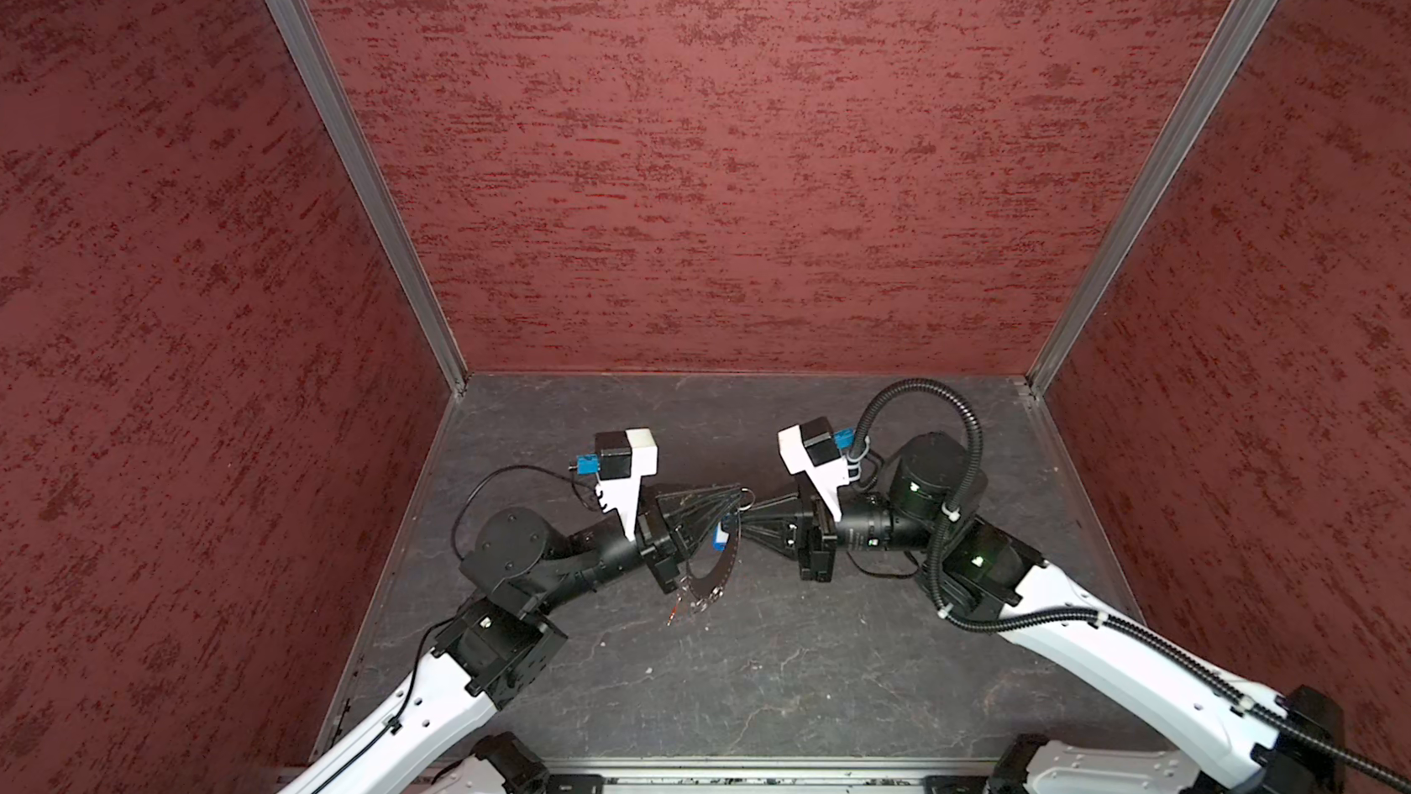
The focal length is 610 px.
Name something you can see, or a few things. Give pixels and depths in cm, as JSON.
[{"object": "small keys bunch", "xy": [744, 586], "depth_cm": 95.2}]
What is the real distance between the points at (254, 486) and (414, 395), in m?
0.41
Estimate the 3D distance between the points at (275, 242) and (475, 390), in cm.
48.3
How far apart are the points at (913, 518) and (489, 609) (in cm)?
37.7
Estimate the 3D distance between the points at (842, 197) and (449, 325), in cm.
76.9
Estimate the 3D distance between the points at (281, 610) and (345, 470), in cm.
21.6
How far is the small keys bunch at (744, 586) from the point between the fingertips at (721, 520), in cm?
39.9
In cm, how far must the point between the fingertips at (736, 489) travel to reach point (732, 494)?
0.7
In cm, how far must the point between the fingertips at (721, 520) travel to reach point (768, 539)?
4.8
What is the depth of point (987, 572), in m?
0.52
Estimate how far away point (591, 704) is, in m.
0.84
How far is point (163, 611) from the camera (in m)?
0.61
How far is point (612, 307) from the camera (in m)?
1.14
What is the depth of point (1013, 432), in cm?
116.5
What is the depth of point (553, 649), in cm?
52.8
